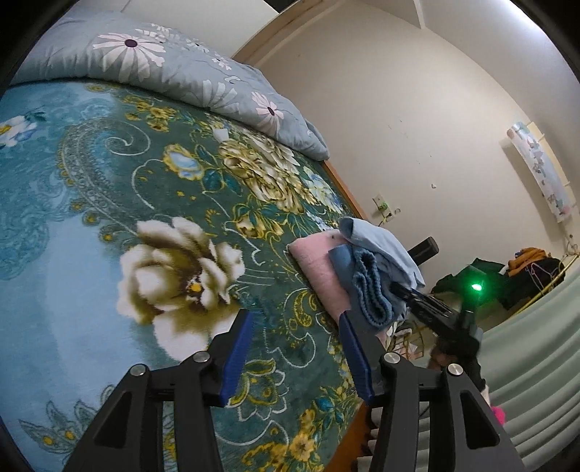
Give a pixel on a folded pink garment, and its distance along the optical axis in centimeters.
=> (319, 269), 34 centimeters
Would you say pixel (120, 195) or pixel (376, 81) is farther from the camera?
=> pixel (376, 81)
